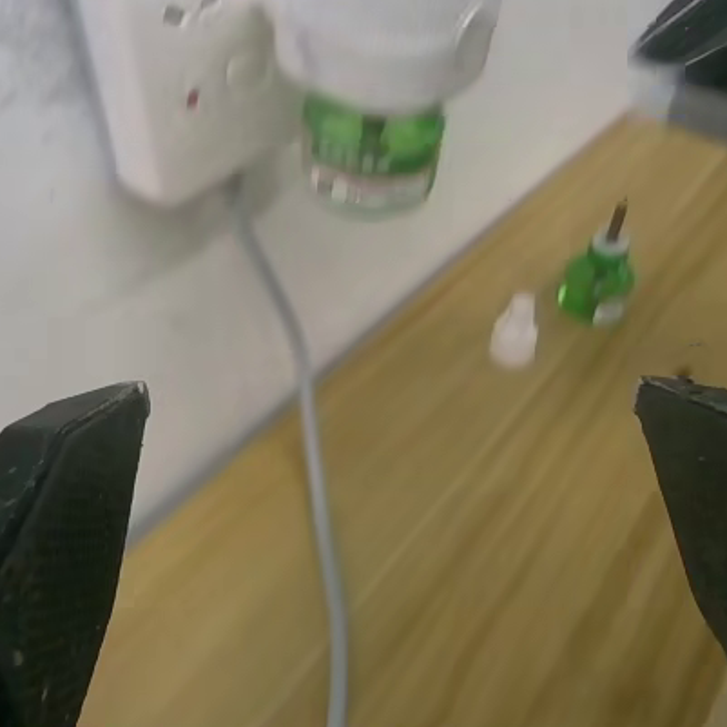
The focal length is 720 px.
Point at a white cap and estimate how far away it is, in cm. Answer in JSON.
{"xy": [513, 330], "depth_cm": 40.9}
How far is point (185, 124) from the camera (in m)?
0.228
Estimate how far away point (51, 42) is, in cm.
21.0
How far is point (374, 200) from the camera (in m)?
0.219
